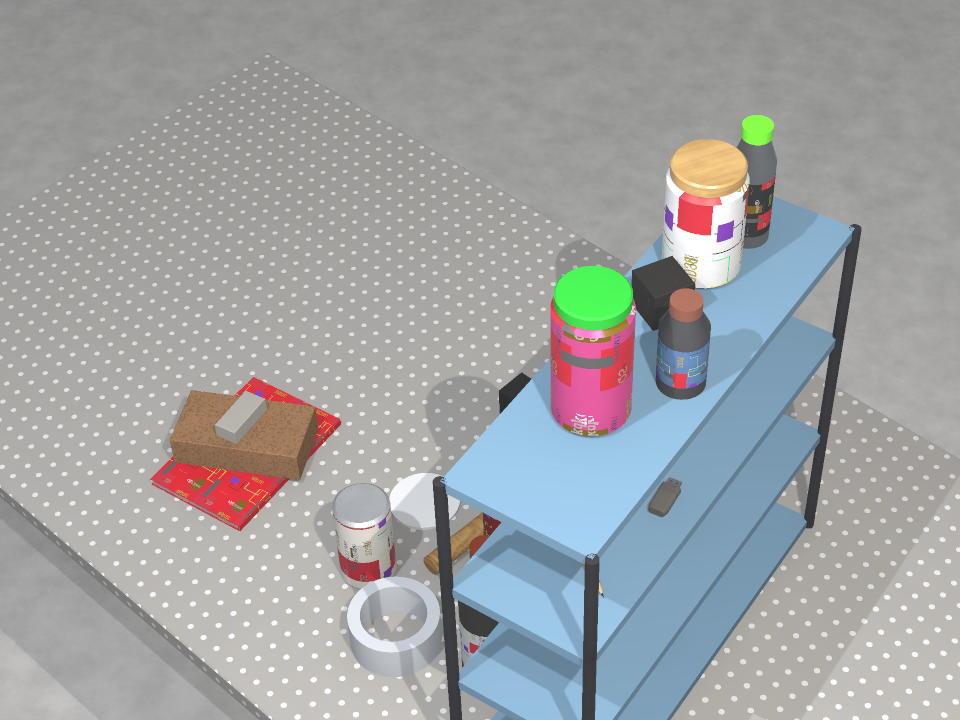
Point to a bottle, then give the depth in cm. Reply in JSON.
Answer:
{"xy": [758, 177], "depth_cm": 175.1}

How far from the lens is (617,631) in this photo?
1.695 m

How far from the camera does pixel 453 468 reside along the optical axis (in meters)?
1.627

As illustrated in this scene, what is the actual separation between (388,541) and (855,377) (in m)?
1.546

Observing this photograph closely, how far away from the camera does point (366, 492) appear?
2.069m

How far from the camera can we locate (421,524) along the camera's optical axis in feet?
7.170

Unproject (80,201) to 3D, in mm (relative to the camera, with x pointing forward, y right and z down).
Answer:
(2626, -577, -229)

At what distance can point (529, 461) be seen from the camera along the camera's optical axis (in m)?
1.630

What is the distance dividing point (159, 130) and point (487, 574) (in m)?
1.241

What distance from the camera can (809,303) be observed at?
3531 millimetres

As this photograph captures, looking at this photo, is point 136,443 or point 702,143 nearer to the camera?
point 702,143

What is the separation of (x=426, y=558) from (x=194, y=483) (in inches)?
12.50

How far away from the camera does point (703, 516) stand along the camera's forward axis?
1784 mm

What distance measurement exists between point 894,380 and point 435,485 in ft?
6.387

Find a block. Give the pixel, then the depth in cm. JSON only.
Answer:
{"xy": [240, 417], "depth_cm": 221.9}

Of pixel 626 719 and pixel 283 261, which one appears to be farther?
pixel 283 261

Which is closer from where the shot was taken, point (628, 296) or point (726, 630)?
point (628, 296)

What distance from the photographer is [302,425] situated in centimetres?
223.6

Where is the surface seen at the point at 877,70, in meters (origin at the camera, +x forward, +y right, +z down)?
(4.039, 0.883, -0.643)
